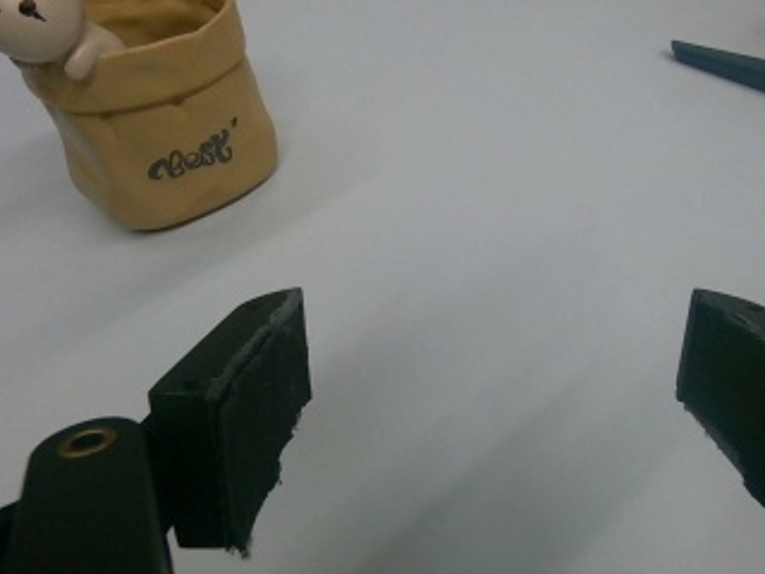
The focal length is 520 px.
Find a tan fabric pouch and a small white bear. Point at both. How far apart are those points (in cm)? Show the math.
Tan fabric pouch: pixel (163, 123), depth ≈ 18.7 cm
Small white bear: pixel (39, 29), depth ≈ 14.7 cm
Gap across the image ≈ 1.9 cm
Depth gap = 18.7 - 14.7 = 4.0 cm
Straight-line distance = √(gap across the image² + depth gap²) = √(1.9² + 4.0²) = 4.4 cm
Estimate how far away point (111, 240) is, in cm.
22.1
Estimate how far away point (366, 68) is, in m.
0.293
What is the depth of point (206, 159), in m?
0.207
